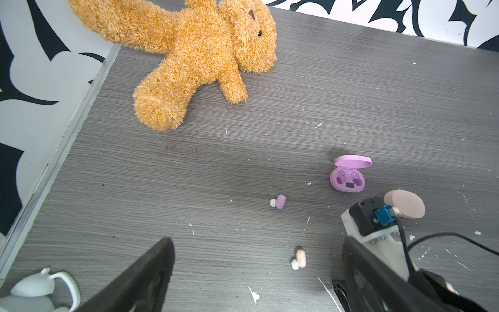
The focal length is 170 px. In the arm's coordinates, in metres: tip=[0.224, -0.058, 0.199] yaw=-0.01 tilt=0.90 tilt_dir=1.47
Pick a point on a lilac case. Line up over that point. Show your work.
Lilac case: at (347, 179)
Where the gripper would land: (239, 239)
Gap right in the image ≈ 0.184 m
Gap up in the image ≈ 0.088 m
Image right, in the arm's axes = (cos(yaw), sin(yaw)) = (cos(-0.01), sin(-0.01)) = (1.000, -0.010)
Image up, in the arm's axes = (-sin(yaw), cos(yaw)) = (0.010, 1.000)
Move = gap right × image right + gap up × image up = 0.184 × (1.000, -0.010) + 0.088 × (0.010, 1.000) = (0.185, 0.086) m
Target = tip + move = (0.224, -0.058) + (0.185, 0.086) = (0.409, 0.028) m
Distance to move = √(0.185² + 0.086²) = 0.204 m
Already lined up (within 0.02 m)? 0.204 ≥ 0.02, so no
